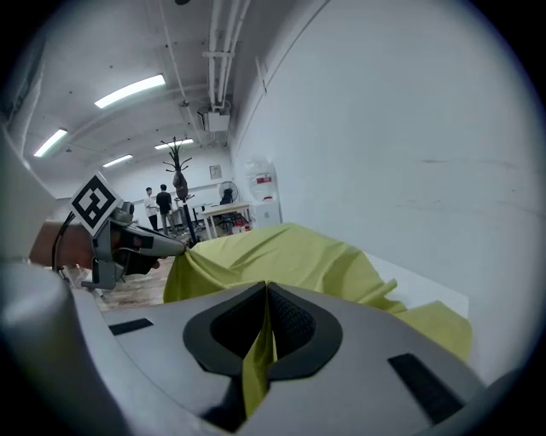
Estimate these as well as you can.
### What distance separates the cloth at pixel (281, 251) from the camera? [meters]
~0.5 metres

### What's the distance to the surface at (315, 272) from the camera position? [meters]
~0.3 metres

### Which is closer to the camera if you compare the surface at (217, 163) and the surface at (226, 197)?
The surface at (226, 197)

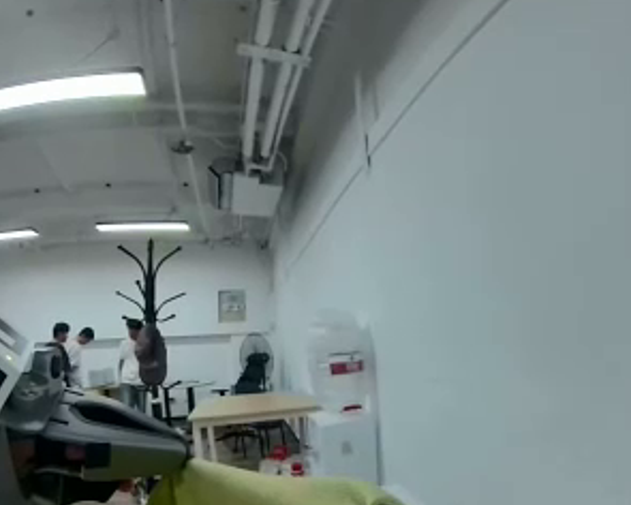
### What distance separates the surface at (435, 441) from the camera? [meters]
~0.9 metres

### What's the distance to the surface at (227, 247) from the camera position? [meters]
~5.5 metres

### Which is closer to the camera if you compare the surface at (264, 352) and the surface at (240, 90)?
The surface at (240, 90)

